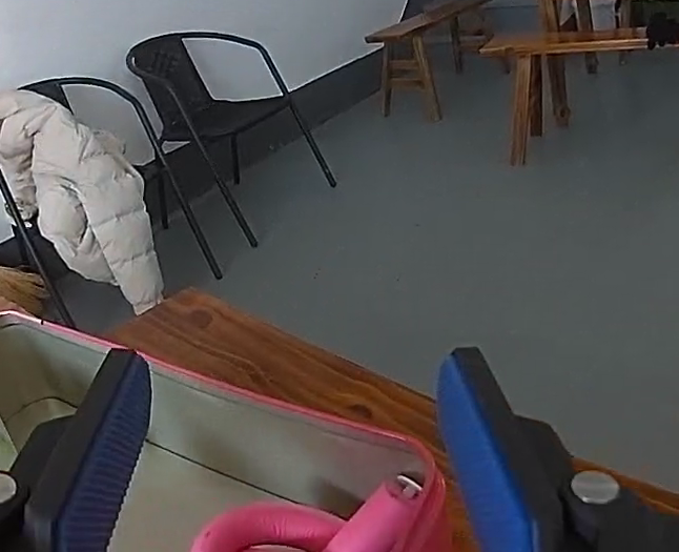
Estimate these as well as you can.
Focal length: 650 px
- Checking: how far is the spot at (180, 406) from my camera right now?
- 24.2 centimetres.
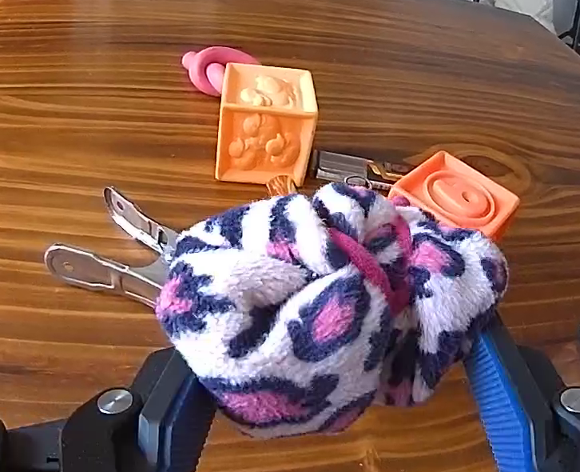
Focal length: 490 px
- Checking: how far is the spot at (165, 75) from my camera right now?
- 37.0 centimetres.
